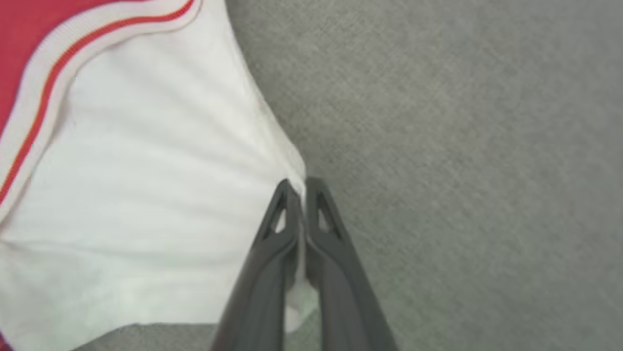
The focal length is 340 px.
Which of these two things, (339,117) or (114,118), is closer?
(114,118)

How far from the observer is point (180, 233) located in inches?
4.99

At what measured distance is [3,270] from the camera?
0.115 metres

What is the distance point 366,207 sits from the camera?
0.466 ft

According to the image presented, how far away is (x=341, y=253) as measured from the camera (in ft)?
0.246

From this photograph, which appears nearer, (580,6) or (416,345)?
(416,345)

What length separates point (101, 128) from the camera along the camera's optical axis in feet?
0.403

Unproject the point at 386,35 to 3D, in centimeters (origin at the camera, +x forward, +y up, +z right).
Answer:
(15.0, 6.2, 3.3)

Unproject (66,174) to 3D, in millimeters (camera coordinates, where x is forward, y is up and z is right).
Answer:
(122, 1, -92)

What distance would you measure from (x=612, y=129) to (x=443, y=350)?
0.133m

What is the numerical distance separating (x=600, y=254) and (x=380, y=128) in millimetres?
118

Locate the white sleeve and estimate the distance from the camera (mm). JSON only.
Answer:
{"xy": [145, 199], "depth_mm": 125}

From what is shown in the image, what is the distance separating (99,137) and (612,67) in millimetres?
239

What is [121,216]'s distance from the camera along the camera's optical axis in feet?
0.408

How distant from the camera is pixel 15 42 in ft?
0.383

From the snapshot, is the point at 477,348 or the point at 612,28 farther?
the point at 612,28

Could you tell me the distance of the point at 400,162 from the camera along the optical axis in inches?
5.73

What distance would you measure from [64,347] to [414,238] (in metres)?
0.140
